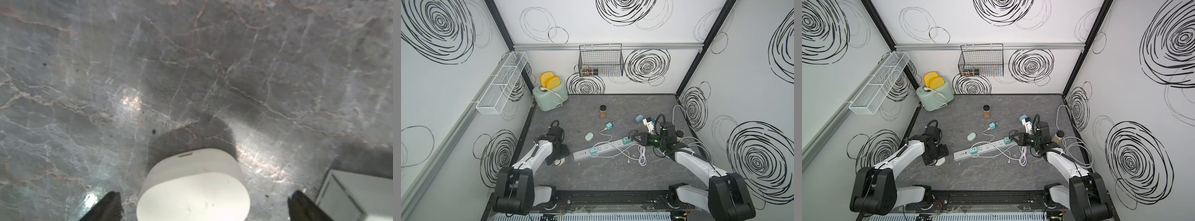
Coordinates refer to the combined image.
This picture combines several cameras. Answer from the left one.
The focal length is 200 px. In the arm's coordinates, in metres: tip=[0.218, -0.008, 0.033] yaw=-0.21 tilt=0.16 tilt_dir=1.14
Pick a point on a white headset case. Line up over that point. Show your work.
White headset case: pixel (192, 208)
Going straight down, the gripper lands at: (203, 187)
Error right in the image ≈ -0.006 m
Error up in the image ≈ -0.011 m
Image right, in the arm's axes = (cos(yaw), sin(yaw)) = (cos(-0.21), sin(-0.21)) = (0.978, -0.208)
Image up, in the arm's axes = (-sin(yaw), cos(yaw)) = (0.208, 0.978)
Move = error right × image right + error up × image up = -0.006 × (0.978, -0.208) + (-0.011) × (0.208, 0.978) = (-0.008, -0.010) m
Goal = tip + move = (0.218, -0.008) + (-0.008, -0.010) = (0.210, -0.018) m
Length of the move = √((-0.008)² + (-0.010)²) = 0.013 m
Lined up to begin with (within 0.02 m)? 0.013 < 0.02, so yes
